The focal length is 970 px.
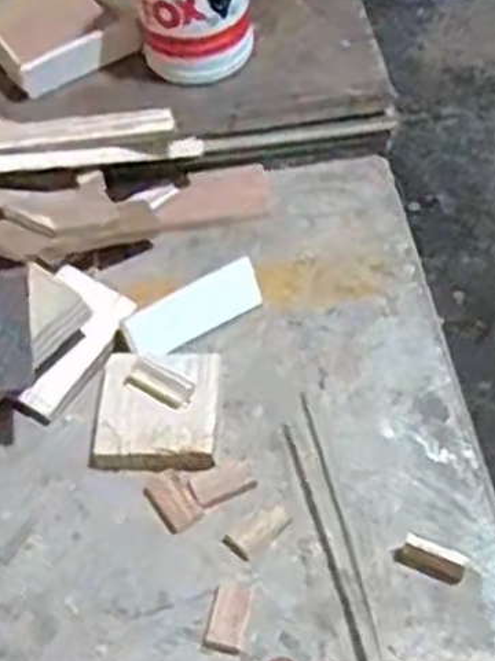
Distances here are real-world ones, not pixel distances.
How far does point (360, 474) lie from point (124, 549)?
0.482ft

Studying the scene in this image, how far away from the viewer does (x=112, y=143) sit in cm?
68.0

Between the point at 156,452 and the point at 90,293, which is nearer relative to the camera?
the point at 156,452

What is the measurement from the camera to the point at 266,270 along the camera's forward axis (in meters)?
0.674

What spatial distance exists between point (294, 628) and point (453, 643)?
85 mm

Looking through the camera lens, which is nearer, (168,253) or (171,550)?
(171,550)

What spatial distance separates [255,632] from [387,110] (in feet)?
1.327

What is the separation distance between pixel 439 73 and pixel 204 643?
1.894m

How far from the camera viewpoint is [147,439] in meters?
0.581

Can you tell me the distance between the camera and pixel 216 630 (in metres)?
0.512

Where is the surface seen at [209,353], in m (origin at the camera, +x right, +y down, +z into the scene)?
(-0.024, 0.016, 0.619)

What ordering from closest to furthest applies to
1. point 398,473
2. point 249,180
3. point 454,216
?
point 398,473 → point 249,180 → point 454,216

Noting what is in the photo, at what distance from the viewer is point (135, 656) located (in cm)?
51.0

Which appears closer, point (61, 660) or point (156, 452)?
point (61, 660)

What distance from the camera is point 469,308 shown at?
1735mm

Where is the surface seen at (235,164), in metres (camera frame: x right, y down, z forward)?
(-0.009, -0.122, 0.734)

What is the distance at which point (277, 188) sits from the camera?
0.731 metres

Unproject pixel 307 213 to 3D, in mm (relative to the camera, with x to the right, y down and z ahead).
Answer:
(44, -84, 714)

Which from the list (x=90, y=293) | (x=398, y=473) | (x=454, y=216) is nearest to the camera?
(x=398, y=473)

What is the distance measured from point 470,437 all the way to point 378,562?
0.107 metres

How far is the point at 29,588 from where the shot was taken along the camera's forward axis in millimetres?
540

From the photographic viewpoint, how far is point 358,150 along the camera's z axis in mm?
750
